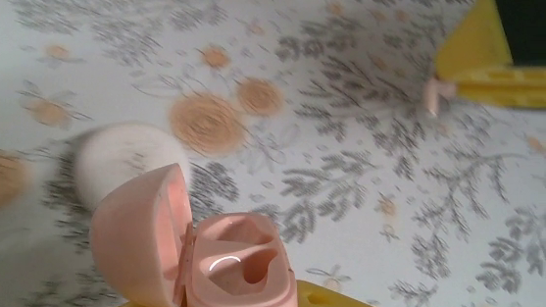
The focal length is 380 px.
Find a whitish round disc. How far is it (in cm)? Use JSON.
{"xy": [122, 151], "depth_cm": 15.9}
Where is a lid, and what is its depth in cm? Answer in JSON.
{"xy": [141, 225], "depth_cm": 6.2}
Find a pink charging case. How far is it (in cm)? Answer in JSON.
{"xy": [226, 271], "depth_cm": 7.7}
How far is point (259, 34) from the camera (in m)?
0.266
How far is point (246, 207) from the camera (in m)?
0.187
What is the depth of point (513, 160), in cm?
27.7
